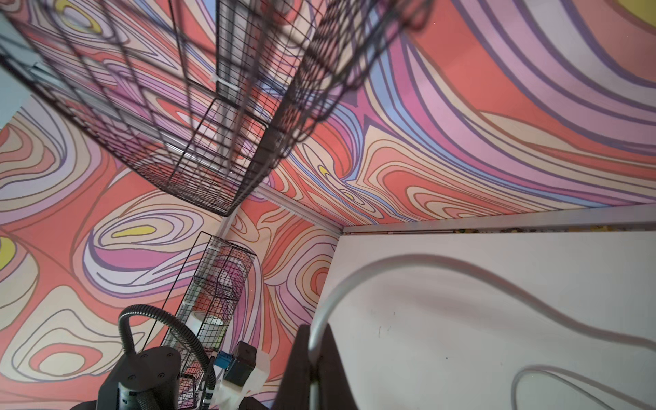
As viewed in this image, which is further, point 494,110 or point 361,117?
point 361,117

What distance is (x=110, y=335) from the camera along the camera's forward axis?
1.973 feet

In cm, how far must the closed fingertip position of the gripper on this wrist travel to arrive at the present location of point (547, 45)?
26.4

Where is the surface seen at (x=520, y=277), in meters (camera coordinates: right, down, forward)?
(0.281, 0.094, 0.313)

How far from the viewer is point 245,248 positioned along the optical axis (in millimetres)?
745

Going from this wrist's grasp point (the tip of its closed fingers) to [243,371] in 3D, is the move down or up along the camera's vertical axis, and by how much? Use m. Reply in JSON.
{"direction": "down", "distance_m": 0.130}

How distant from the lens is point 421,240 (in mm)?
491

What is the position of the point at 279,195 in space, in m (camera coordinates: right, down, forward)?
(-0.124, -0.029, 0.803)

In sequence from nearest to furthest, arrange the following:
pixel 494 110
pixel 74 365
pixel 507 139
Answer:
pixel 494 110 < pixel 507 139 < pixel 74 365

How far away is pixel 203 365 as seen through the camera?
10.39 inches

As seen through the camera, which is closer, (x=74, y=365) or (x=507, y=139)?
(x=507, y=139)

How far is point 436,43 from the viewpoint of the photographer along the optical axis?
8.39 inches

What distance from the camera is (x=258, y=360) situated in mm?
276

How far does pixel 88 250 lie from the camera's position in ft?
1.985

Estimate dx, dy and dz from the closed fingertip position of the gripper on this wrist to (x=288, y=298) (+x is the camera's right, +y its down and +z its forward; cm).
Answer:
(-9.1, 25.6, 69.8)

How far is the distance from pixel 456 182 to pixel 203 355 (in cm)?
42.2

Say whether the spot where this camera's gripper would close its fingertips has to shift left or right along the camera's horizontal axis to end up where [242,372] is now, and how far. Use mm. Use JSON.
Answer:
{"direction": "left", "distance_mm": 82}

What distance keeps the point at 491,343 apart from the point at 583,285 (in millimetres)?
122

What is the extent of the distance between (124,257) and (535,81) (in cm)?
87.3

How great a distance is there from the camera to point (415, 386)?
1.226ft

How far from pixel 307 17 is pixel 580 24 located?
0.717ft

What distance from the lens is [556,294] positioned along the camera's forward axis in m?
0.275

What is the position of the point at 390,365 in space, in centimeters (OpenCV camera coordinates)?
(14.1, 28.4, 42.9)

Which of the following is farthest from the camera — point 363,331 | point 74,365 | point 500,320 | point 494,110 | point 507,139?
point 74,365

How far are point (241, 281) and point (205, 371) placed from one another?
486 mm

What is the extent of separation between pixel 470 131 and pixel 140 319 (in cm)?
83.9
